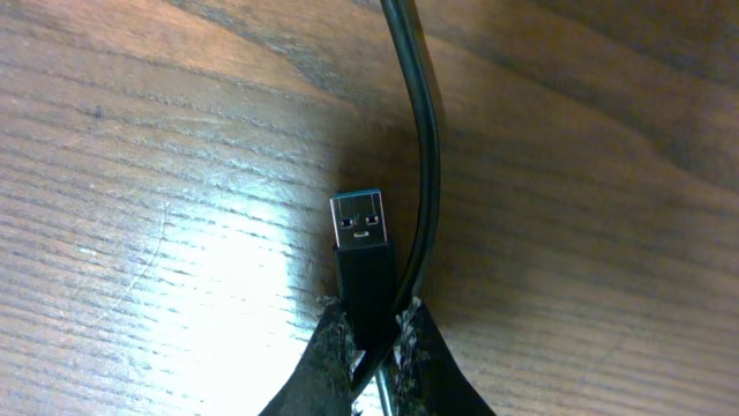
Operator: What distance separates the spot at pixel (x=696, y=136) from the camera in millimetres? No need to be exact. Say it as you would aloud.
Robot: Eighty-eight millimetres
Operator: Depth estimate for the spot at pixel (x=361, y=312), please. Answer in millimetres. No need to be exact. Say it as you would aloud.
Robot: Ninety-two millimetres
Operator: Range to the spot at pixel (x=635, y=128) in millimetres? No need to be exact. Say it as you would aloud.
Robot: Eighty-eight millimetres
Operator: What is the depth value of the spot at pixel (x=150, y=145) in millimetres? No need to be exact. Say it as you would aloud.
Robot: Ninety-two millimetres
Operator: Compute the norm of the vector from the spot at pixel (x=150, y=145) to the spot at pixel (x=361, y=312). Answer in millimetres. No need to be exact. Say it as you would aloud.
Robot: Sixty-seven millimetres
